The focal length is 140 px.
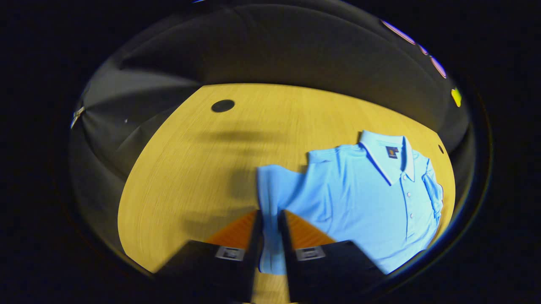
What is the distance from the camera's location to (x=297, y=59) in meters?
0.230

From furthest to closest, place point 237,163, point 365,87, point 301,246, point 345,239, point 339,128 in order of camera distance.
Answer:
point 365,87 > point 339,128 > point 237,163 > point 345,239 > point 301,246

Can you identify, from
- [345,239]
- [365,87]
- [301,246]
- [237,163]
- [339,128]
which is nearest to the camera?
[301,246]

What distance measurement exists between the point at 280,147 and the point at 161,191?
0.198 meters

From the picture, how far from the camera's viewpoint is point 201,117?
9.42 inches

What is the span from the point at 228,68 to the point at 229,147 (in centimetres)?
25.4

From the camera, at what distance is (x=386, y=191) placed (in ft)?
0.480

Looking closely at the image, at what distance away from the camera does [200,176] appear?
164 mm

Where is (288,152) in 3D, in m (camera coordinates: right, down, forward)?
(0.020, -0.004, 0.192)

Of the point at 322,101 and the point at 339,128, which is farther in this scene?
the point at 322,101

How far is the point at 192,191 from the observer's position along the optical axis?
150 millimetres

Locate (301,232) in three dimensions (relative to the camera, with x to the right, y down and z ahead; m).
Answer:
(0.023, 0.071, 0.092)

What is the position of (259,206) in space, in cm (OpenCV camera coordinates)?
(-1.6, 6.8, 14.8)

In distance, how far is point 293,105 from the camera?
0.266 metres

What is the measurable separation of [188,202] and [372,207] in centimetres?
24.5

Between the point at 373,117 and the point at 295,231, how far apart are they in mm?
347

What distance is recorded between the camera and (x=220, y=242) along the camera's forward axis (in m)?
0.072

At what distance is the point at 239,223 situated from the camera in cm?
10.6

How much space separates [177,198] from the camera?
0.141m

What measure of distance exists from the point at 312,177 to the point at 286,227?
85 mm

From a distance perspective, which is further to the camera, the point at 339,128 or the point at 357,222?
the point at 339,128

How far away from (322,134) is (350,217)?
15.5cm

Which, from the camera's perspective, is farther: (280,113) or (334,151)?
(280,113)
